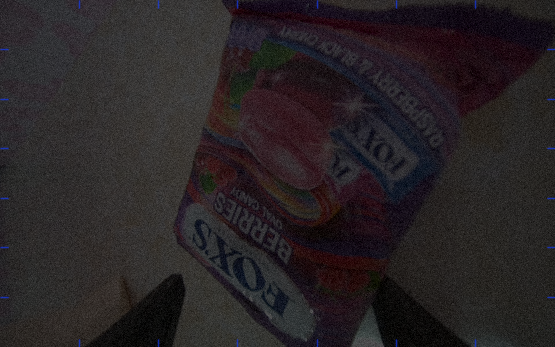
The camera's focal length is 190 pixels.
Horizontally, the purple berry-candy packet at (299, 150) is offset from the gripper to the right.
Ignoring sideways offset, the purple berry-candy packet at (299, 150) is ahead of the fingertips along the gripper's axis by 0.015 m.
